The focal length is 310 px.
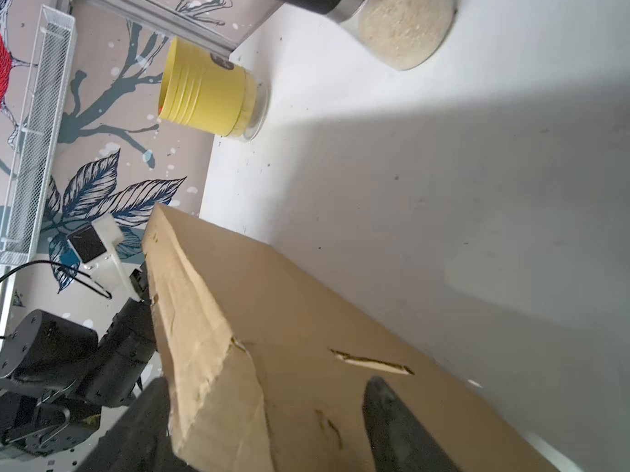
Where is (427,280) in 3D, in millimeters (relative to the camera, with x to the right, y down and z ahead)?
(77, 29, 237)

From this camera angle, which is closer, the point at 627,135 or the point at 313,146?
the point at 627,135

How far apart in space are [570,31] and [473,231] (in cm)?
11.4

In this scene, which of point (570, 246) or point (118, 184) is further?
point (118, 184)

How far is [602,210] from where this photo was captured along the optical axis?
0.171m

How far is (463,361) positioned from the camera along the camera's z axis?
21.3 cm

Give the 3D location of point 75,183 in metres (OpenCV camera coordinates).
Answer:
(-0.539, -0.110, 0.612)

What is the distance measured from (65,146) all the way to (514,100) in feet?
2.544

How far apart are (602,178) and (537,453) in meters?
0.131

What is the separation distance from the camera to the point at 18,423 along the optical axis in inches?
11.39

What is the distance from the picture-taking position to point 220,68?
43.1 centimetres

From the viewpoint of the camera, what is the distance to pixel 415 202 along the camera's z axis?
0.252m

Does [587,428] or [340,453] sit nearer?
[340,453]

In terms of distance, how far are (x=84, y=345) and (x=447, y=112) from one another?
38.0 cm

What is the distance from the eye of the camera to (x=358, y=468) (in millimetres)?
100

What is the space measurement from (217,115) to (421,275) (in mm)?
368

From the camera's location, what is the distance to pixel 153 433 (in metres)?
0.080

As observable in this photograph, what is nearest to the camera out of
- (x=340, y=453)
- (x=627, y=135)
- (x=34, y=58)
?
(x=340, y=453)

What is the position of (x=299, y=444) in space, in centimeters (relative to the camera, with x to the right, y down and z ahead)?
(-0.5, 5.6, 9.3)

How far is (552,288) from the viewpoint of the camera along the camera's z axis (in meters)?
0.183

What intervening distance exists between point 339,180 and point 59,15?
61.9cm

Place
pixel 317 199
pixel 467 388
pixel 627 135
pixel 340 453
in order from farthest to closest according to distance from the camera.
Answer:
pixel 317 199 > pixel 467 388 > pixel 627 135 > pixel 340 453

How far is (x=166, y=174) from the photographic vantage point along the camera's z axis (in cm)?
72.1
